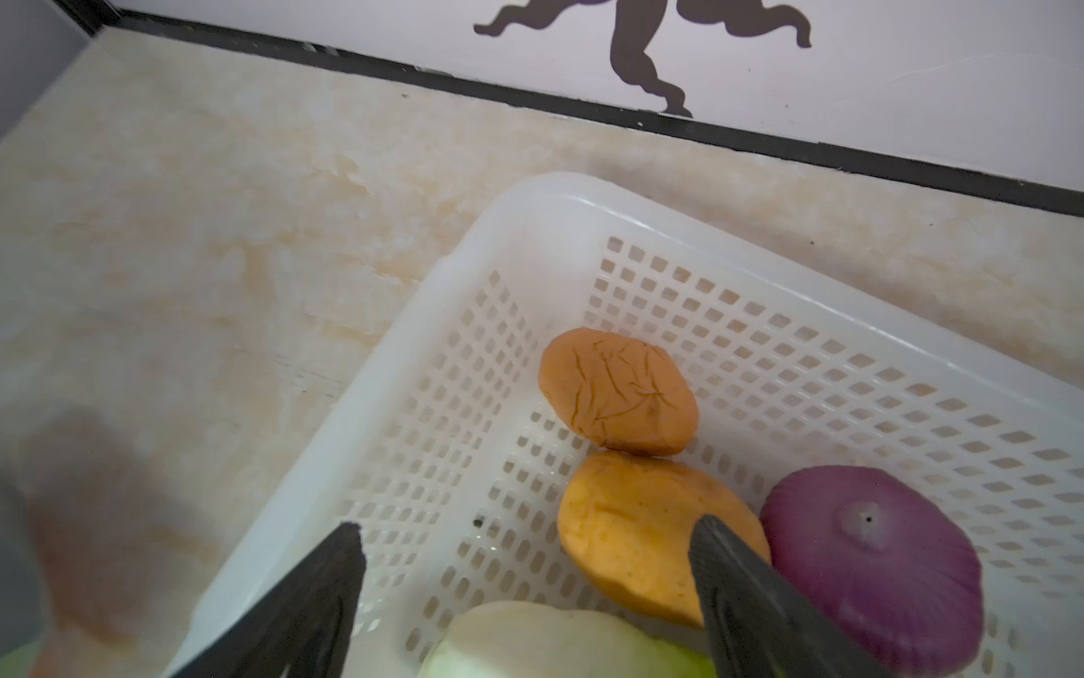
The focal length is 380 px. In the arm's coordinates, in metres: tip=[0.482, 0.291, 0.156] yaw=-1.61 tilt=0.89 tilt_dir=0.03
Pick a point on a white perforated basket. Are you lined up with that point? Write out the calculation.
White perforated basket: pixel (442, 455)
Where the gripper would land, going straight down: (542, 518)
Gap right in the image ≈ -0.046 m
Gap up in the image ≈ 0.027 m
Image right, in the arm's axes = (cos(yaw), sin(yaw)) = (cos(-1.61), sin(-1.61)) = (-0.039, -0.999)
Image up, in the arm's axes = (-sin(yaw), cos(yaw)) = (0.999, -0.039)
Move = gap right × image right + gap up × image up = -0.046 × (-0.039, -0.999) + 0.027 × (0.999, -0.039) = (0.029, 0.045) m
Target = tip + move = (0.482, 0.291) + (0.029, 0.045) = (0.511, 0.336) m
Length of the move = √(0.029² + 0.045²) = 0.054 m
Lined up (within 0.02 m)? 0.054 ≥ 0.02, so no
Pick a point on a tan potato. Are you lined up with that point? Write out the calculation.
Tan potato: pixel (634, 502)
Where the gripper would land, going straight down: (542, 518)
Gap right in the image ≈ 0.042 m
Gap up in the image ≈ 0.008 m
Image right, in the arm's axes = (cos(yaw), sin(yaw)) = (cos(-1.61), sin(-1.61)) = (-0.039, -0.999)
Image up, in the arm's axes = (-sin(yaw), cos(yaw)) = (0.999, -0.039)
Move = gap right × image right + gap up × image up = 0.042 × (-0.039, -0.999) + 0.008 × (0.999, -0.039) = (0.006, -0.042) m
Target = tip + move = (0.482, 0.291) + (0.006, -0.042) = (0.488, 0.249) m
Length of the move = √(0.006² + (-0.042)²) = 0.042 m
Lined up (within 0.02 m)? 0.042 ≥ 0.02, so no
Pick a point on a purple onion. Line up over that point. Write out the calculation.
Purple onion: pixel (864, 542)
Where the gripper would land, going straight down: (542, 518)
Gap right in the image ≈ 0.126 m
Gap up in the image ≈ -0.006 m
Image right, in the arm's axes = (cos(yaw), sin(yaw)) = (cos(-1.61), sin(-1.61)) = (-0.039, -0.999)
Image up, in the arm's axes = (-sin(yaw), cos(yaw)) = (0.999, -0.039)
Move = gap right × image right + gap up × image up = 0.126 × (-0.039, -0.999) + (-0.006) × (0.999, -0.039) = (-0.011, -0.126) m
Target = tip + move = (0.482, 0.291) + (-0.011, -0.126) = (0.471, 0.165) m
Length of the move = √((-0.011)² + (-0.126)²) = 0.126 m
Lined up already (within 0.02 m)? 0.126 ≥ 0.02, so no
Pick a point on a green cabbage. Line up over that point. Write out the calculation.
Green cabbage: pixel (510, 639)
Where the gripper would land, going straight down: (542, 518)
Gap right in the image ≈ -0.011 m
Gap up in the image ≈ -0.037 m
Image right, in the arm's axes = (cos(yaw), sin(yaw)) = (cos(-1.61), sin(-1.61)) = (-0.039, -0.999)
Image up, in the arm's axes = (-sin(yaw), cos(yaw)) = (0.999, -0.039)
Move = gap right × image right + gap up × image up = -0.011 × (-0.039, -0.999) + (-0.037) × (0.999, -0.039) = (-0.037, 0.012) m
Target = tip + move = (0.482, 0.291) + (-0.037, 0.012) = (0.445, 0.303) m
Length of the move = √((-0.037)² + 0.012²) = 0.039 m
Lined up already (within 0.02 m)? 0.039 ≥ 0.02, so no
